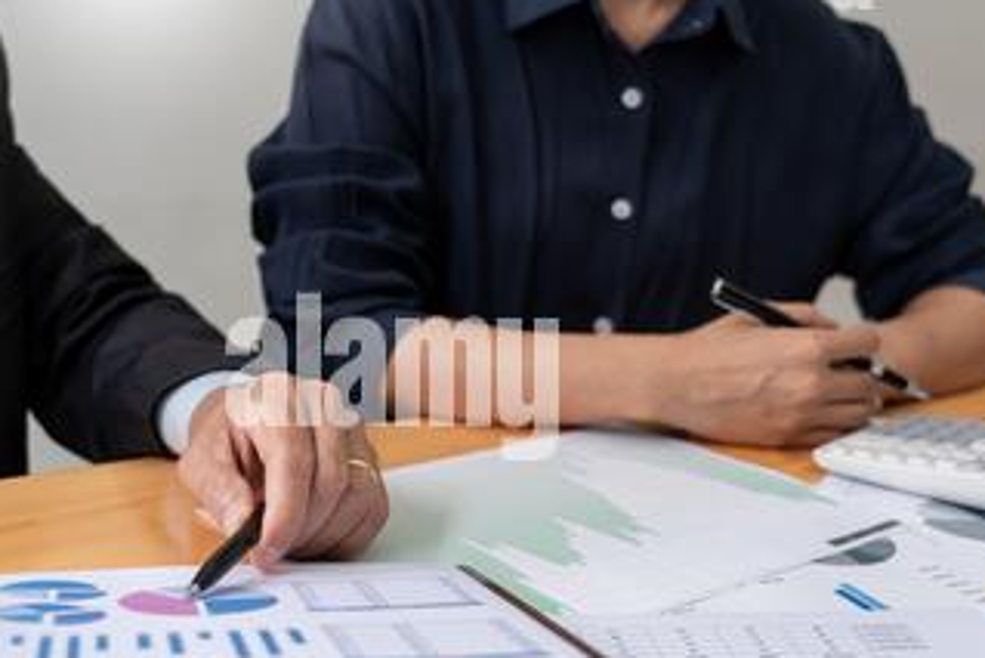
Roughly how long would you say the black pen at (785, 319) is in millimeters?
115 millimetres
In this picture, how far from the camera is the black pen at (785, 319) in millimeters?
923 millimetres
